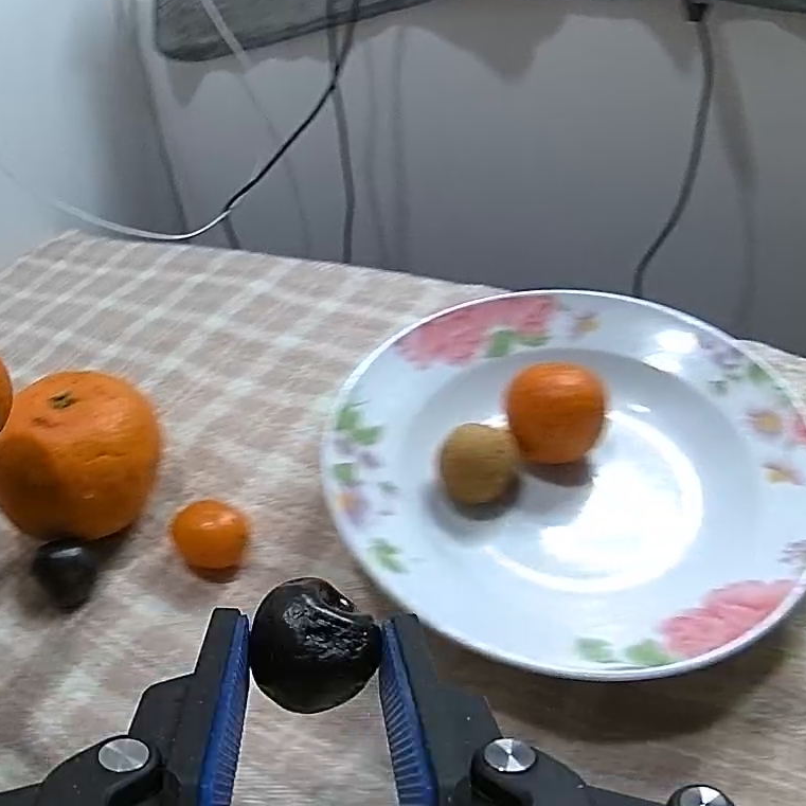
Prompt: How far does the camera sit from the tan round fruit located at <475, 460>?
Response: 0.21 m

Prompt: How much jaw opening does the tan round fruit located at <475, 460> require?
Response: 0.03 m

Prompt: Tell me how far into the scene the flowered plate sits, measured from the camera.
Response: 0.19 m

